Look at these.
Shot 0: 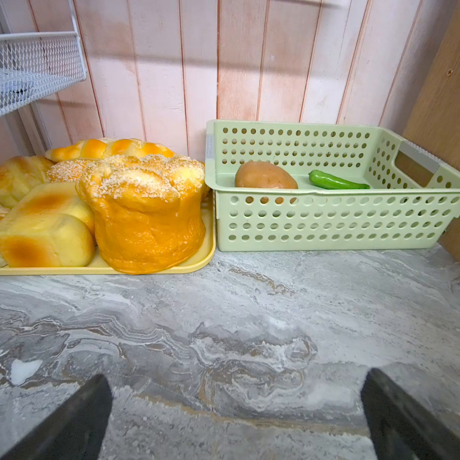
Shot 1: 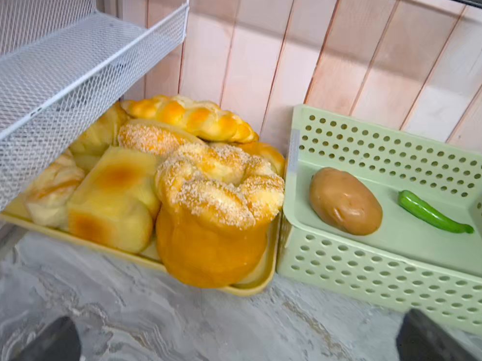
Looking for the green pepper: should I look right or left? right
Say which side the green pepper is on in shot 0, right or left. right
